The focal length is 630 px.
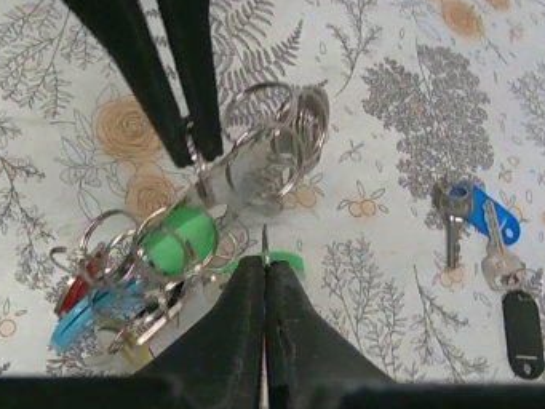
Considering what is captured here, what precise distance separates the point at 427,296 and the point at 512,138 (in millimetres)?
126

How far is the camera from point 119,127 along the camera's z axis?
1.059ft

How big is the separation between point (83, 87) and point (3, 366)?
144 millimetres

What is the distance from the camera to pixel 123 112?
0.33m

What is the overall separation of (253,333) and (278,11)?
31.1 cm

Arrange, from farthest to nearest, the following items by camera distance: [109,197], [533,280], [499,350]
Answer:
[533,280] > [499,350] > [109,197]

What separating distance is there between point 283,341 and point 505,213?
0.997 ft

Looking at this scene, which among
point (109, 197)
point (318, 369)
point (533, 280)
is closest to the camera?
point (318, 369)

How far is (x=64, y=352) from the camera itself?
0.28 meters

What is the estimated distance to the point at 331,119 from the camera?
0.36 meters

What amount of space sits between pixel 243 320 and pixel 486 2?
393 mm

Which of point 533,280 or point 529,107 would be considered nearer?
point 533,280

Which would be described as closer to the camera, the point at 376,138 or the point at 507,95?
the point at 376,138

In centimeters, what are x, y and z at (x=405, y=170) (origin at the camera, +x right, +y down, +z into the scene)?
(7.6, -2.0, 36.2)

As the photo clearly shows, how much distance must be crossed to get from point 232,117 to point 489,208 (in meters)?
0.16

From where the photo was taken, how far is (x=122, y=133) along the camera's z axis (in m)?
0.32

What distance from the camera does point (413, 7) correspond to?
0.41 metres

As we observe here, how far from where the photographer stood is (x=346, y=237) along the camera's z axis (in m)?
0.34

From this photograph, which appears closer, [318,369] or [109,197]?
[318,369]

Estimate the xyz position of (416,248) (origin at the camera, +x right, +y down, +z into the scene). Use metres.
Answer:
(0.079, 0.024, 0.345)

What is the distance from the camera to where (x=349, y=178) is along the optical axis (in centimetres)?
35.0

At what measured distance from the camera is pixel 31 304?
0.921 ft

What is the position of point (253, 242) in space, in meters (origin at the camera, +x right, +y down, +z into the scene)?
(-0.010, 0.019, 0.319)
